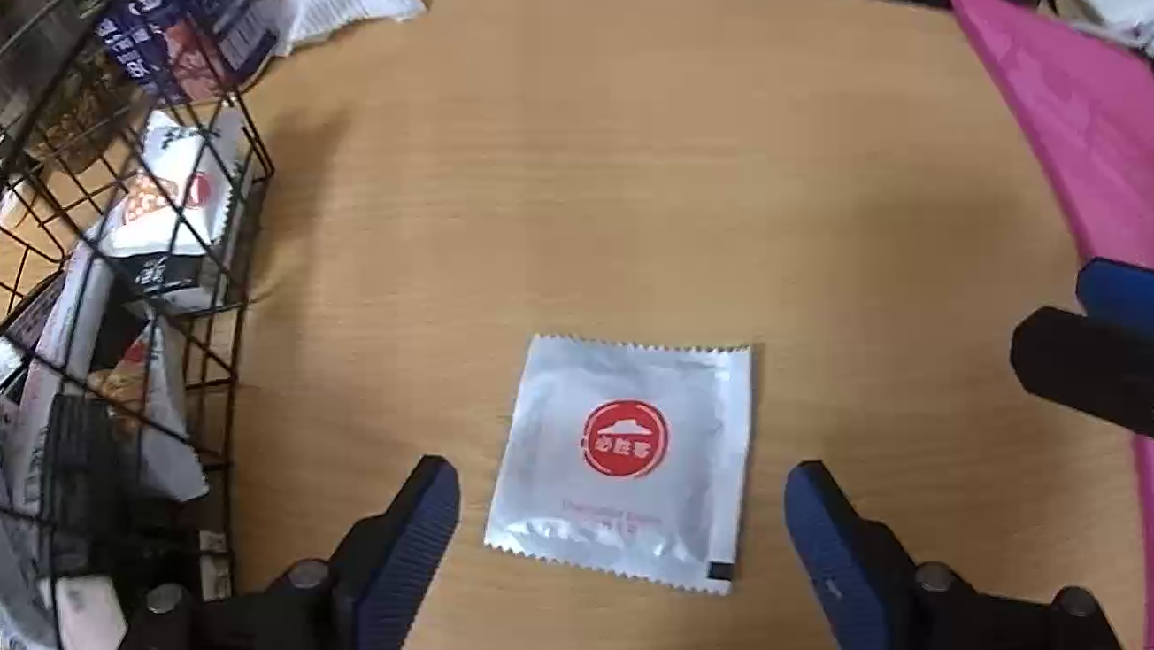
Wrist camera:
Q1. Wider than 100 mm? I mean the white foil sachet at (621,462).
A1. no

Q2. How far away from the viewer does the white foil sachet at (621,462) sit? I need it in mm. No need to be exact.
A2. Roughly 138 mm.

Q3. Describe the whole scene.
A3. A silvery-white sachet with a round red logo lies on a light wooden surface between two dark gripper fingers. A black wire basket holding assorted packets stands on the left, with more packaging behind it. Bright pink material runs along the right side, with a black and blue object partly in view in front of it.

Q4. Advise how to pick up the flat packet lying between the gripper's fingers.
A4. Pinch it gently by opposite edges

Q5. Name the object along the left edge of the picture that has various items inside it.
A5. A black wire basket

